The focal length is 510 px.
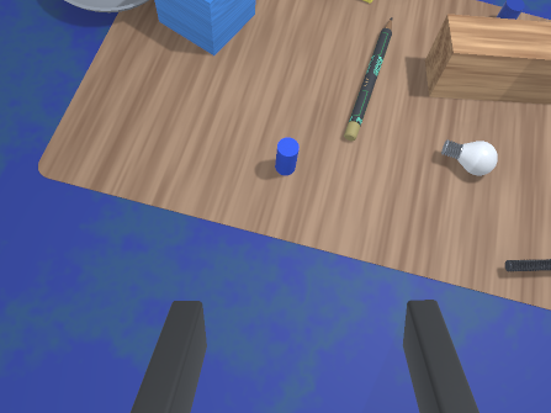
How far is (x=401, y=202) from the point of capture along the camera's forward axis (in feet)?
1.20

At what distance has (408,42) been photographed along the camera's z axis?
0.42m

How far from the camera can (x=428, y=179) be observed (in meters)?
0.37

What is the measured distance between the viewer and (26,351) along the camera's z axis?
0.31 meters

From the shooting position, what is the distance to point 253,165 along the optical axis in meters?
0.37

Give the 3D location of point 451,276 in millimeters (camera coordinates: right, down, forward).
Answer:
(121, 48, 344)

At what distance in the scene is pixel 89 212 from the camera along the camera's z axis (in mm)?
350

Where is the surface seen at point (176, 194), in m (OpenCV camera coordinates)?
(-0.067, -0.009, 0.358)

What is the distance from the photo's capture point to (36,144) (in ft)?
1.21

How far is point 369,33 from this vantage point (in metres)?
0.42
